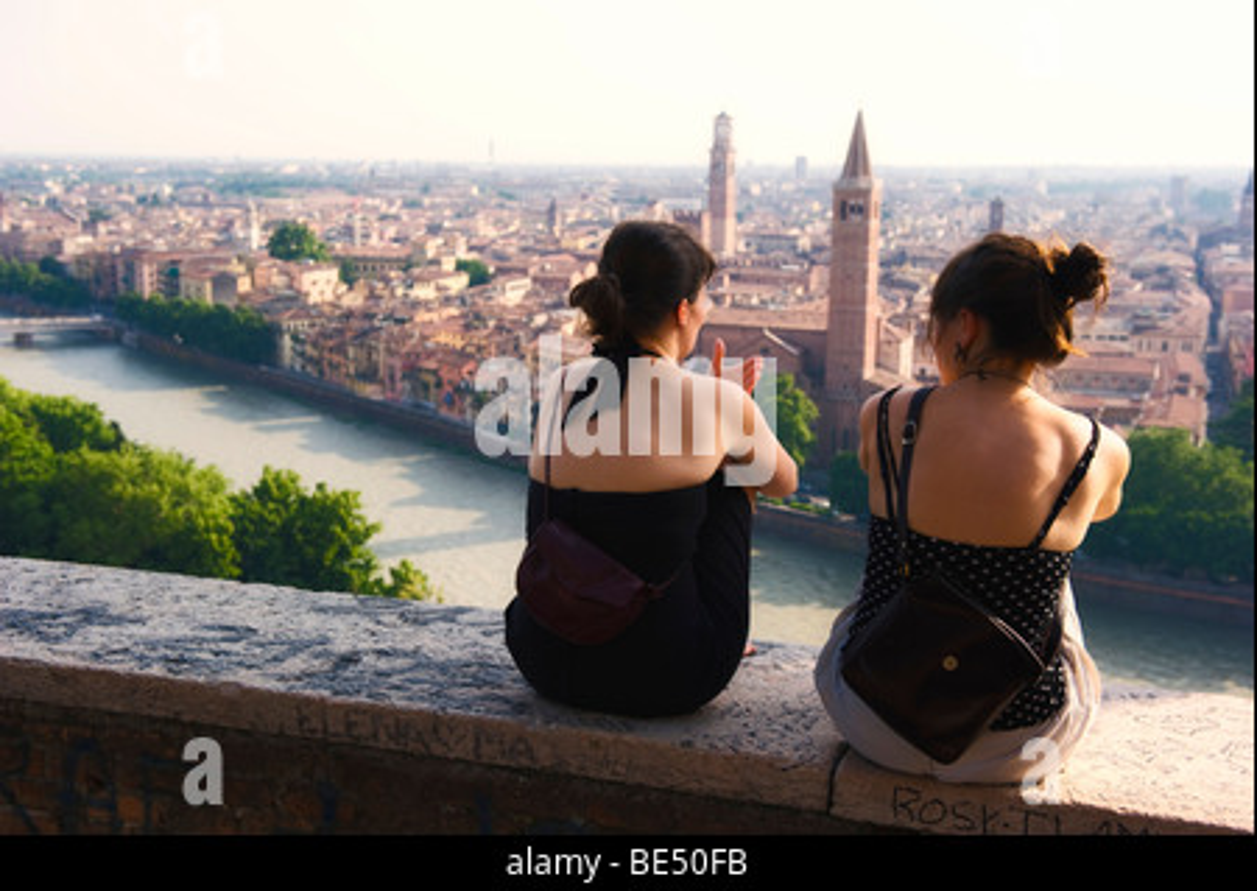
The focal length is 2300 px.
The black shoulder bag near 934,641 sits 345 centimeters from the camera.
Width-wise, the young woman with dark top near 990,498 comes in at 37 centimeters.
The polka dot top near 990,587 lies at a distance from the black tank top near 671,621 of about 54 centimeters.
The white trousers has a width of 41 centimeters.
